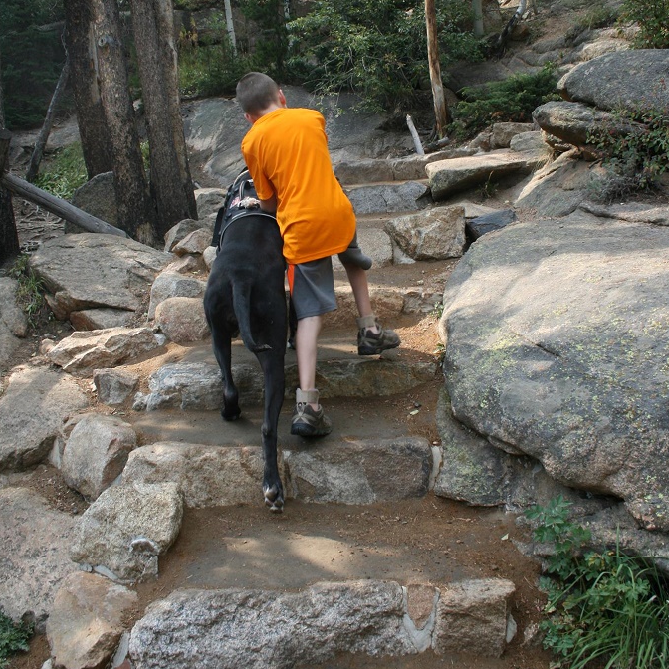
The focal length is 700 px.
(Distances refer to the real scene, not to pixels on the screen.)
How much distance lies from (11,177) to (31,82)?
10.3 m

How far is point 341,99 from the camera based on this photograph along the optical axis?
15178 millimetres

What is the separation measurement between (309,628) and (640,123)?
18.2 ft

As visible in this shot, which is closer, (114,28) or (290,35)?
(114,28)

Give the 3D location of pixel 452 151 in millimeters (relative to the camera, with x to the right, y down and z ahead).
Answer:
(1791, -2774, 10630)

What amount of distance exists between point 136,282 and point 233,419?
321 cm

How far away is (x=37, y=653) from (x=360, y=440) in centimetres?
208

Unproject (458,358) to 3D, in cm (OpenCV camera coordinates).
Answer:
(73, 14, 412)

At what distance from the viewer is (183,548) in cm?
377

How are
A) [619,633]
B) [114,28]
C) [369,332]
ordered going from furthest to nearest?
1. [114,28]
2. [369,332]
3. [619,633]

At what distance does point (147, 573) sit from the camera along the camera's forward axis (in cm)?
362

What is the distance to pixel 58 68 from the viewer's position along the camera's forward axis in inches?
672

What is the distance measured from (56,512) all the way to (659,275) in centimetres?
387

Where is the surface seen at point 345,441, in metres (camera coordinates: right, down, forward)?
(0.07, 0.64, 4.20)

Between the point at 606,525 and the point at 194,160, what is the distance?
12933 millimetres

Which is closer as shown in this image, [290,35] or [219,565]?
[219,565]

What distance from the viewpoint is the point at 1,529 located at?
4257 millimetres

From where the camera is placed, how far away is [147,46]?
8451mm

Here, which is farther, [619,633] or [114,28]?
[114,28]

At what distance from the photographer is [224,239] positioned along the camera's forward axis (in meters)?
4.19

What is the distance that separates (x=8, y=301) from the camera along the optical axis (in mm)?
6834

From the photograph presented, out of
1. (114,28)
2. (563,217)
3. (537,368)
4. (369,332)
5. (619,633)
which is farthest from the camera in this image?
(114,28)

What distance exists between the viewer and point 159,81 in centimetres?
856
